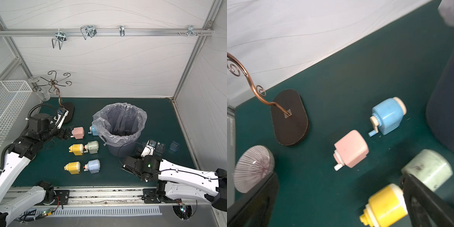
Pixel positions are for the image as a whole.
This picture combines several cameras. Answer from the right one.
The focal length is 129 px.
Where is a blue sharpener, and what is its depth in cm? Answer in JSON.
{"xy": [388, 116], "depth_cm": 30.2}
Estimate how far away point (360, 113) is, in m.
0.407
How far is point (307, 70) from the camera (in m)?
0.552
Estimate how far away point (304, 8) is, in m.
0.401
